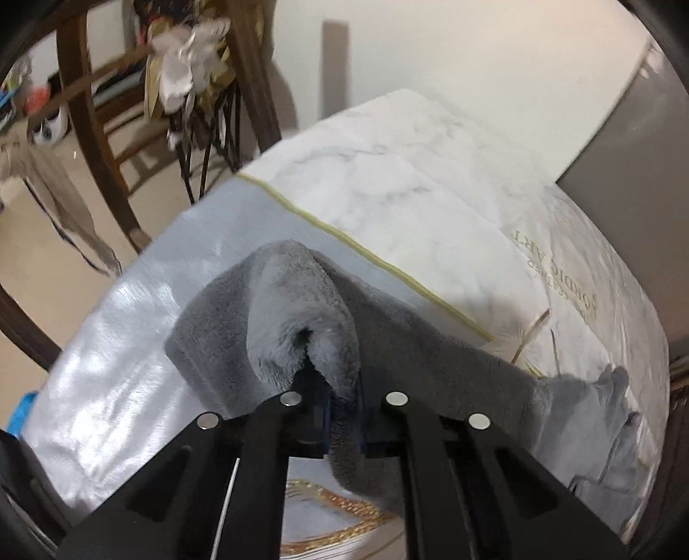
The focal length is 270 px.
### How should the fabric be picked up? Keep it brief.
Pinch a raised fold and lift gently

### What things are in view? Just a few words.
Grey cloth, covered table, wooden chair, black gripper

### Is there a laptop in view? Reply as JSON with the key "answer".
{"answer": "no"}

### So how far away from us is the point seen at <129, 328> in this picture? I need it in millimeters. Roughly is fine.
143 mm

